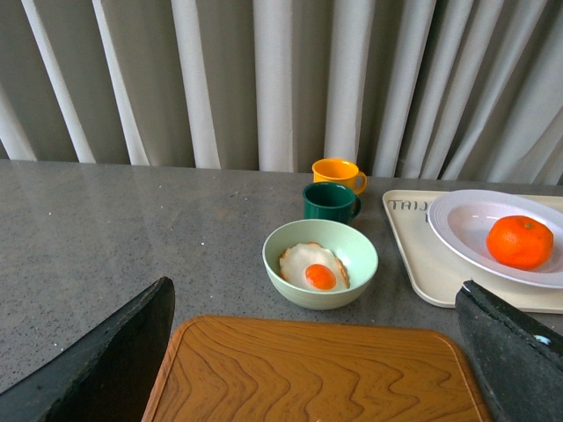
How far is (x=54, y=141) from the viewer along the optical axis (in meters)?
0.737

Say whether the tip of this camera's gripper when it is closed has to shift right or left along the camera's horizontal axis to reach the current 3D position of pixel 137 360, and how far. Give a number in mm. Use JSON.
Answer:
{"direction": "left", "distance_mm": 41}

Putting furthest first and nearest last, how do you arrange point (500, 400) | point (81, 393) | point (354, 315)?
point (354, 315), point (500, 400), point (81, 393)

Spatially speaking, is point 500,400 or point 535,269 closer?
point 500,400

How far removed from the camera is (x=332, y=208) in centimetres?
46.9

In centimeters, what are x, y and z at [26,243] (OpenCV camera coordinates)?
(-36.7, 3.9, 50.2)

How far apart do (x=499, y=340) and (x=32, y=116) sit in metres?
0.849

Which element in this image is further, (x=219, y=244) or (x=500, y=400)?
(x=219, y=244)

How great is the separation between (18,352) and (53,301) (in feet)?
0.221

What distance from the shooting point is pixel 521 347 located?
2.95 inches

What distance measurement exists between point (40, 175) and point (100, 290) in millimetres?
395

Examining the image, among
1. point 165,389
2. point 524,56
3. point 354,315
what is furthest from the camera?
point 524,56

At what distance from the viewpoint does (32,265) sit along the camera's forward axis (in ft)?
1.513

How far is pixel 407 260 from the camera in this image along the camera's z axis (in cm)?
45.6

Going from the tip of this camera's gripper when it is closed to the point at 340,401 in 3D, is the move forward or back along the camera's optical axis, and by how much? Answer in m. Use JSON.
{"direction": "forward", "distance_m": 0.198}

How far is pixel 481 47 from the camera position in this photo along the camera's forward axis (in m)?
0.534

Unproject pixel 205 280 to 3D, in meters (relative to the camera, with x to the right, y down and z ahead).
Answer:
(-0.094, 0.081, 0.438)

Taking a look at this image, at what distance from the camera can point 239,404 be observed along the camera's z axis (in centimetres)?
29.4

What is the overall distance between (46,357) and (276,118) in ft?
1.583

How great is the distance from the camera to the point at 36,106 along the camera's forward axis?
2.264ft

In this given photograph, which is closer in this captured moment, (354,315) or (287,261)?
(354,315)

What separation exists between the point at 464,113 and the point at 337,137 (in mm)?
228

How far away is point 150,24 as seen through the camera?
58.6 centimetres

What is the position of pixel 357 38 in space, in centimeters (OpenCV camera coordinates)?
(11.9, -27.7, 54.3)

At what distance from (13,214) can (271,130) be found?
451 millimetres

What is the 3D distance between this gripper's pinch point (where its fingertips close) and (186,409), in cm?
25.0

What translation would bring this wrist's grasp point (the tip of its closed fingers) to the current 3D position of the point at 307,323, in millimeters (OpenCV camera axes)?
(19, 92, 269)
